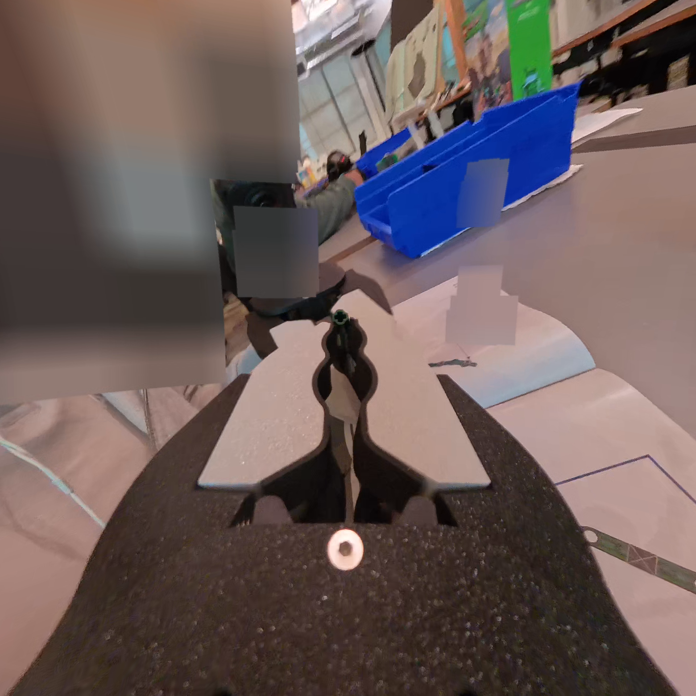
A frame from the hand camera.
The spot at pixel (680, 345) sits 17.5 centimetres from the camera.
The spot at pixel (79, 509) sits 17.6 centimetres from the camera.
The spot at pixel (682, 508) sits 12.4 centimetres from the camera.
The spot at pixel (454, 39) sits 411.6 centimetres from the camera.
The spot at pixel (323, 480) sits 7.7 centimetres from the camera.
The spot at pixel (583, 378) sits 18.5 centimetres from the camera.
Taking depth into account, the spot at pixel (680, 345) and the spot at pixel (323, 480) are 23.0 centimetres apart.
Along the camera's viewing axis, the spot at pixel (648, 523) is 12.5 centimetres out.
